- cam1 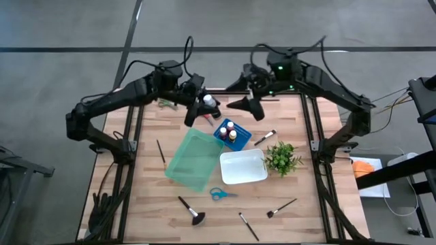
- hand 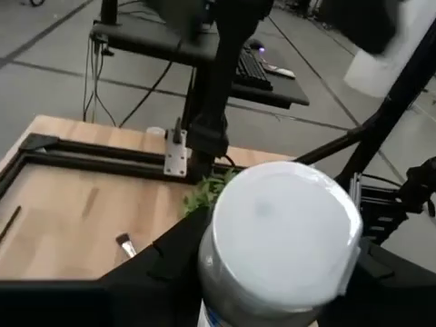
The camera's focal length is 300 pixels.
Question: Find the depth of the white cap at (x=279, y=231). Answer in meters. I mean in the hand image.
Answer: The camera is 0.07 m from the white cap at (x=279, y=231).

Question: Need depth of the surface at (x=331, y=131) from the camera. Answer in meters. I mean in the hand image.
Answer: Somewhere near 3.12 m.

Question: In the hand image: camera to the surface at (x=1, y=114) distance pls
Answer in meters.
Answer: Estimated at 2.05 m.

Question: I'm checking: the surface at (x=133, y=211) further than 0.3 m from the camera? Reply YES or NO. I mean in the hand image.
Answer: YES

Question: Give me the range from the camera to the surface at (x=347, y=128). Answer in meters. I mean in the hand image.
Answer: 3.28 m.

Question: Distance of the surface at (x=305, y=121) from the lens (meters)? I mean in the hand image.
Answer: About 3.14 m.

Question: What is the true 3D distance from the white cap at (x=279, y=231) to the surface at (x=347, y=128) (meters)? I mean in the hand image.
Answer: About 3.55 m, straight-line.

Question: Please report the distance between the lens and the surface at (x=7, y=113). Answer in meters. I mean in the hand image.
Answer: Somewhere near 2.08 m.

